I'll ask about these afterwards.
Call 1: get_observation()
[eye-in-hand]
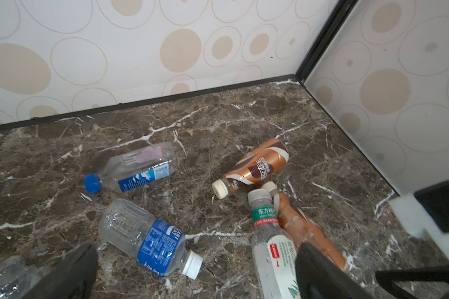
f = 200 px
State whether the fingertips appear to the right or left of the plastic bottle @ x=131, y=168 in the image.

Right.

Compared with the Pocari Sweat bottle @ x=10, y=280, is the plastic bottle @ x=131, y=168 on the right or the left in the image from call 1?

Right.

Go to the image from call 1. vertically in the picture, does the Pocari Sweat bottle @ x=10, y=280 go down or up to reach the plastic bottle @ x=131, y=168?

Up.

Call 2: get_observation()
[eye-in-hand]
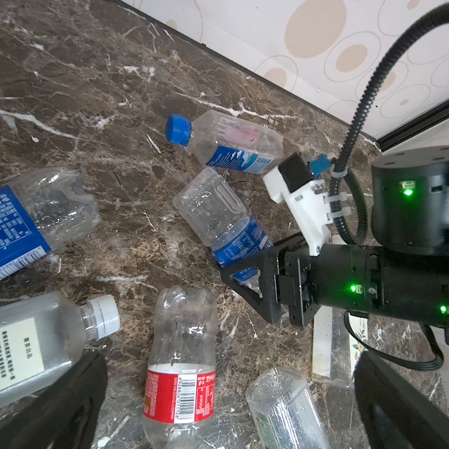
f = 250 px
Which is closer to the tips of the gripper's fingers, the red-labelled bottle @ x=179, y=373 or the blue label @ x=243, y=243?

The red-labelled bottle.

